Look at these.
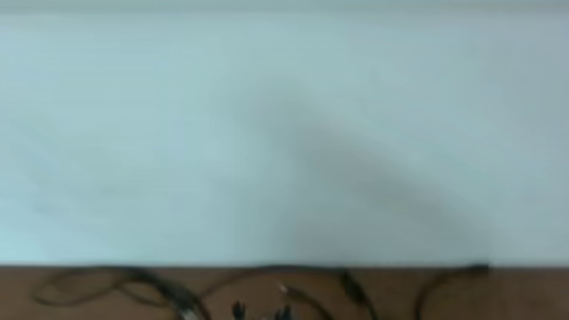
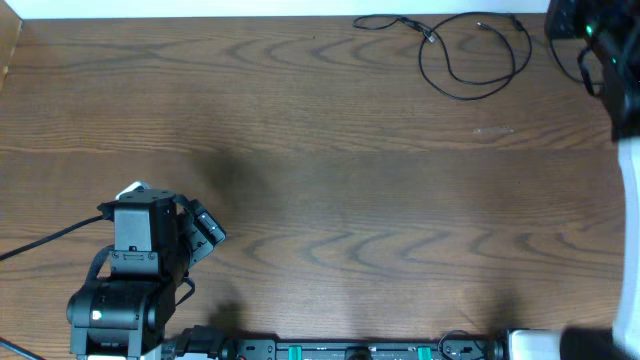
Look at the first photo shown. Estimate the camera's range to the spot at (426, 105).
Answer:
0.470 meters
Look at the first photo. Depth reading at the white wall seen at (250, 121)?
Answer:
0.468 meters
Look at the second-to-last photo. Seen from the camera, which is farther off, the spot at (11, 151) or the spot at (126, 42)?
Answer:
the spot at (11, 151)
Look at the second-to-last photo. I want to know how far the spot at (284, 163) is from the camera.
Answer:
0.509 meters
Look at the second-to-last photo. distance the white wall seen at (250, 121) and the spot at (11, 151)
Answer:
0.243 meters
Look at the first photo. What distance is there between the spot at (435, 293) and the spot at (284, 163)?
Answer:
0.281 meters
